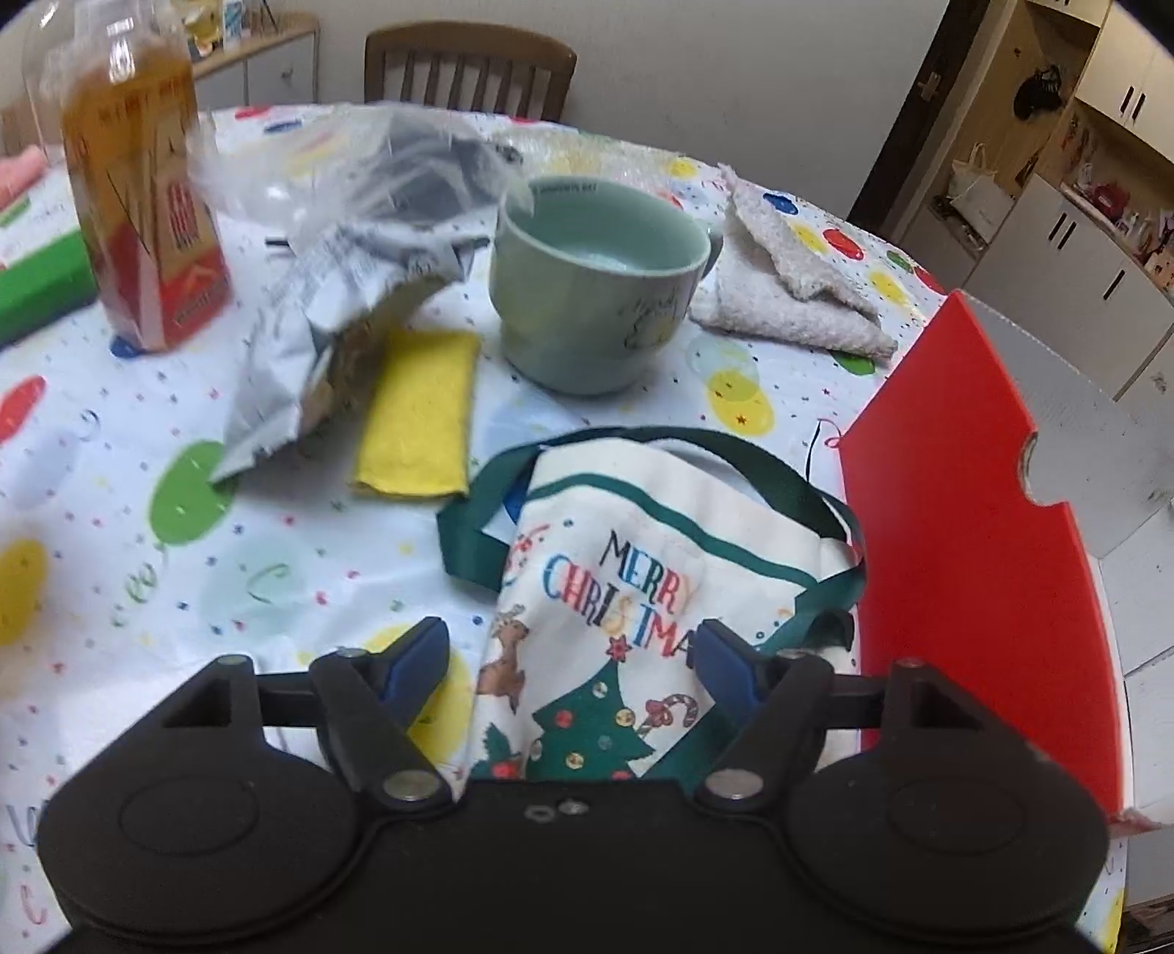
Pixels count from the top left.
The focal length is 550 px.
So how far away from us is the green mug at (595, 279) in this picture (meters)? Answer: About 0.18 meters from the camera.
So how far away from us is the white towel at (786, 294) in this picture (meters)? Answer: About 0.31 meters from the camera.
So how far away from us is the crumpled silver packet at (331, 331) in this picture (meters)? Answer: About 0.15 meters from the camera.
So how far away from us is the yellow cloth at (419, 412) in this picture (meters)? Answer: About 0.20 meters from the camera.
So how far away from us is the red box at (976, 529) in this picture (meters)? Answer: About 0.15 meters from the camera.
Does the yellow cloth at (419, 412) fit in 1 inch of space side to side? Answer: no
